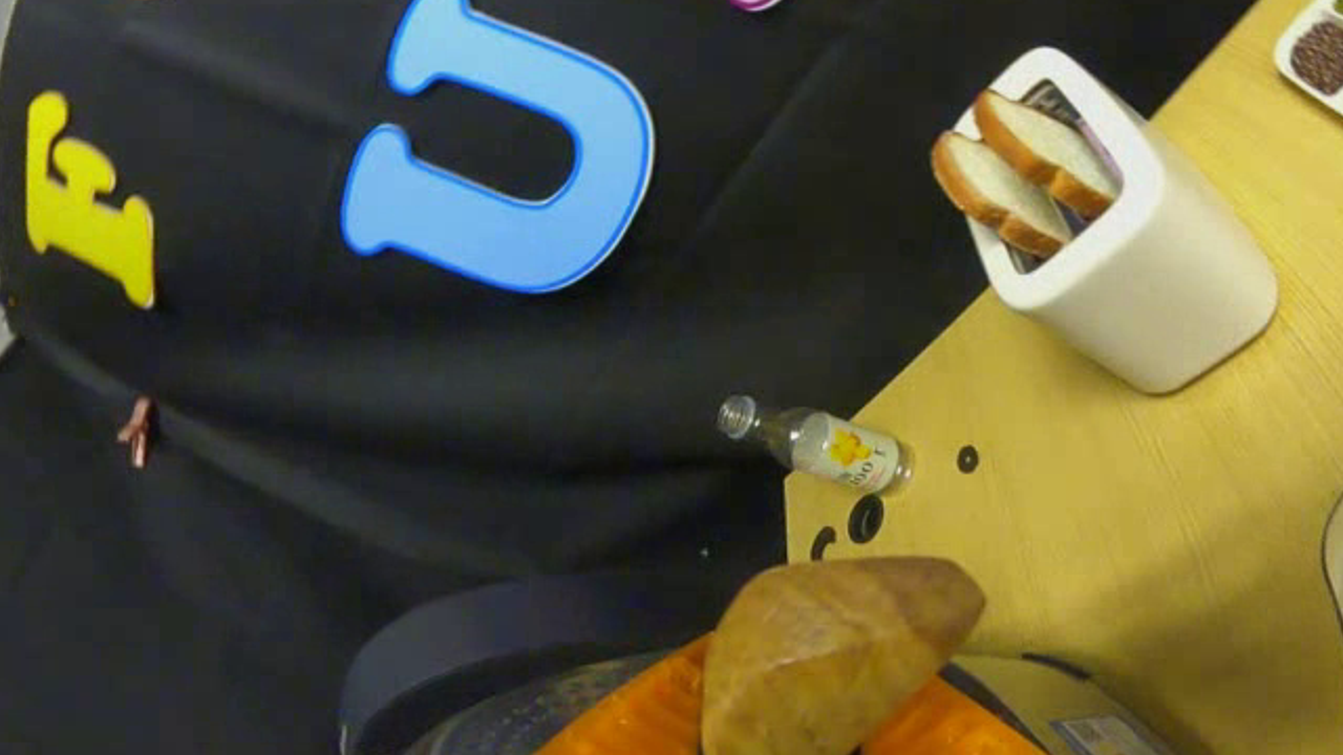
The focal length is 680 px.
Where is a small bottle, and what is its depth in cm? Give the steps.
Pixel: (815, 441)
Opposite edges: (718, 412), (906, 471)
Span in the image = sqrt((906 - 718)^2 + (471 - 412)^2) = 197 px
Physical span: about 18.6 cm
Distance = focal length * physical span / span in the image = 680 * 18.6 / 197 = 64.2 cm
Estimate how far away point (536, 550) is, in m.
0.89
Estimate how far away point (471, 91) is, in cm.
52.5
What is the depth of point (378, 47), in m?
0.48
